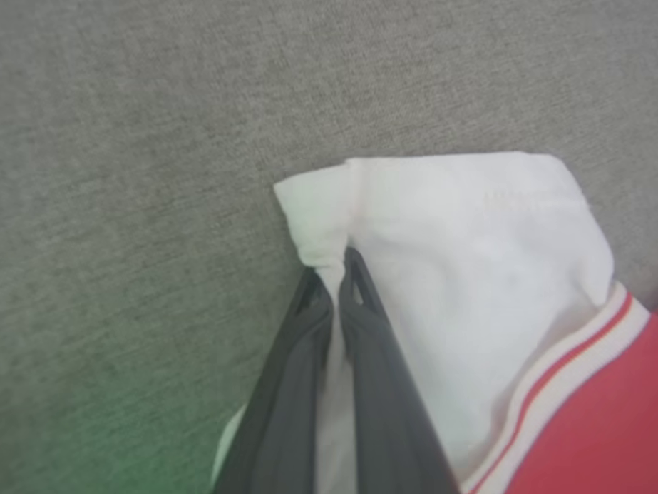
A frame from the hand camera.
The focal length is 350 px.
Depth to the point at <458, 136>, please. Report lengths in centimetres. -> around 11.5 cm
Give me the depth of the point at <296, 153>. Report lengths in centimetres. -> around 10.4 cm
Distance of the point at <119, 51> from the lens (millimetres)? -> around 97 mm
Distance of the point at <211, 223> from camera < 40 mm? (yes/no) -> no
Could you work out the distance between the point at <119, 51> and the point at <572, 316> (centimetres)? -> around 16.6 cm
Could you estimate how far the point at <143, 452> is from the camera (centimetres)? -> around 9.2 cm
